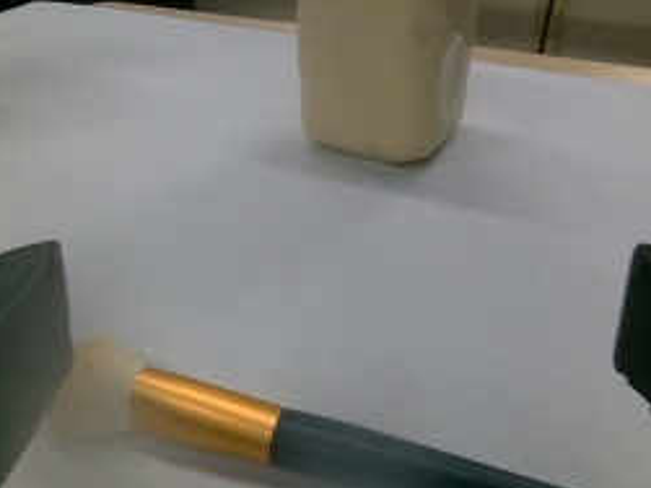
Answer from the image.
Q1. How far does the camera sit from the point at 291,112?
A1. approximately 37.9 cm

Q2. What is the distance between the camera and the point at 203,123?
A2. approximately 36.6 cm

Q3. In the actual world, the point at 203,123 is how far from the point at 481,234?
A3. approximately 19.7 cm

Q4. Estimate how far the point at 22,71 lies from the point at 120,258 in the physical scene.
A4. approximately 29.9 cm

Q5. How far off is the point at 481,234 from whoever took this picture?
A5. approximately 26.6 cm

